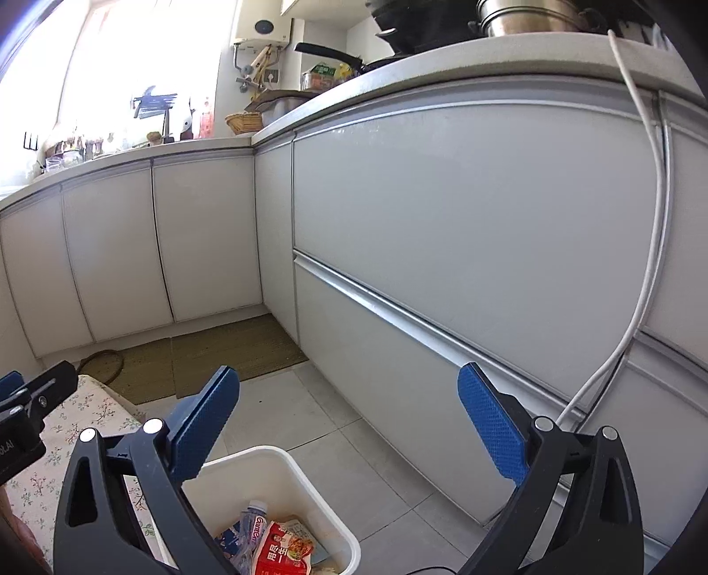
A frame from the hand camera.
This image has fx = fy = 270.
Question: What distance separates the spot at (389, 394) from the camera, in centimetres? Digits only.
Answer: 48.2

Question: Depth reading at the spot at (168, 218), in centimetres? Digits only.
Answer: 79.9

Question: The spot at (479, 261) or the spot at (486, 139), farther from camera?
Answer: spot at (479, 261)

Question: So is the spot at (285, 291) further from the camera than 200 cm, would you say?
Answer: no

